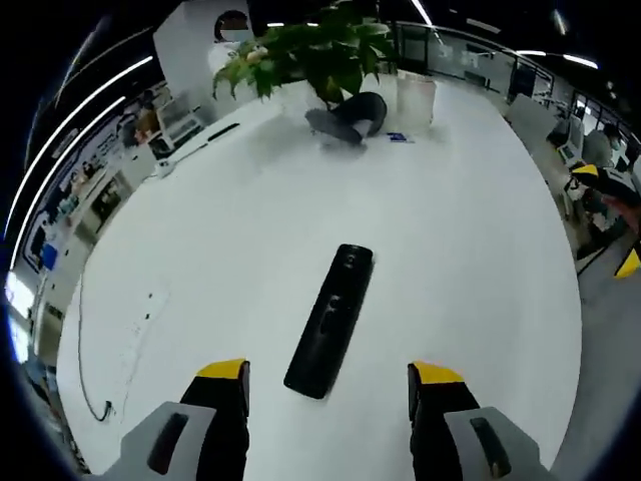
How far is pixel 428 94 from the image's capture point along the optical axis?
294mm

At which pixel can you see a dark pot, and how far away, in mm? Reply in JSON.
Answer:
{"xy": [351, 117], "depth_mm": 360}

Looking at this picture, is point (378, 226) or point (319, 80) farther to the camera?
point (319, 80)

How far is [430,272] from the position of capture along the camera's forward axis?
209mm

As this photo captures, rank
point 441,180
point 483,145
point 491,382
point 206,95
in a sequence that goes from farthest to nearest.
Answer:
point 206,95 → point 483,145 → point 441,180 → point 491,382

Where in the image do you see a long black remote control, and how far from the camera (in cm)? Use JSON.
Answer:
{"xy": [332, 320], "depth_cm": 18.3}

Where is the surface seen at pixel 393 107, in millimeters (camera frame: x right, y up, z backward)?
(128, 311, -349)

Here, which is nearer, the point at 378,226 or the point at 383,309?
the point at 383,309

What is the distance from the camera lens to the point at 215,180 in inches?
14.31

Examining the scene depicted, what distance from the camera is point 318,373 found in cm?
15.7

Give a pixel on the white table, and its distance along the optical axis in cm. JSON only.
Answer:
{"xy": [451, 261], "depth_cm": 21.2}

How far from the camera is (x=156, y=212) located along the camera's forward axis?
13.86 inches

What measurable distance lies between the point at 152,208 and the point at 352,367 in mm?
538

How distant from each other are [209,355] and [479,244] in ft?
1.121

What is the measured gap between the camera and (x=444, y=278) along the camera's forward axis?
7.99 inches

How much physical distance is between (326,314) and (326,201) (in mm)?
159

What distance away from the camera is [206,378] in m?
0.075

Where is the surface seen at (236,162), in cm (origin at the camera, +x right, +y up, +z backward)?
(-20.2, 20.1, -38.8)

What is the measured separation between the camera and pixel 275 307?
0.209 meters

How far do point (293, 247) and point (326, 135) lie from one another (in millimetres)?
212

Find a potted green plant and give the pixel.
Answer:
(321, 50)

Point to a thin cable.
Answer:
[81,346]
